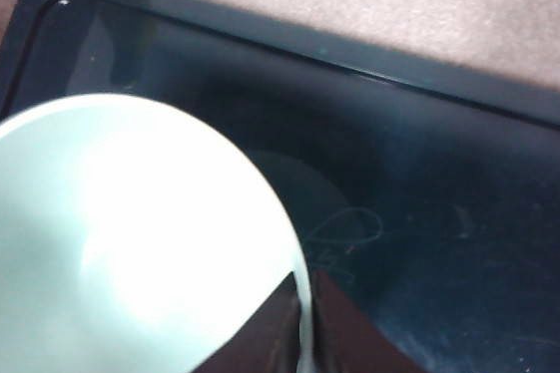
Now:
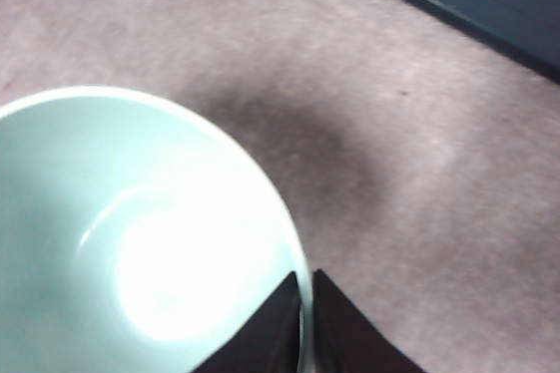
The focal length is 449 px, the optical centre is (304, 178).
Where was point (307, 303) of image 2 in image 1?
moved
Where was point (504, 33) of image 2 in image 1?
out of view
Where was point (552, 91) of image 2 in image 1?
out of view
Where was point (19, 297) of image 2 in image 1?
out of view
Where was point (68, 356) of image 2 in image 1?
out of view
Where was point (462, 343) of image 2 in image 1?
out of view
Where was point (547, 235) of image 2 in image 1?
out of view
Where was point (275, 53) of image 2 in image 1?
out of view
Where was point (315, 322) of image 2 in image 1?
on the gripper
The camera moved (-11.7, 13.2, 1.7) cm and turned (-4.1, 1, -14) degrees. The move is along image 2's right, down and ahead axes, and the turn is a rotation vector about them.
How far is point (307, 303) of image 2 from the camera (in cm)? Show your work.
In image 1: it moved, so can't triangulate
Depth ≈ 10.5 cm
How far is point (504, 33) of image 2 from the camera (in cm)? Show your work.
In image 1: out of view, so can't triangulate
Depth ≈ 14.6 cm
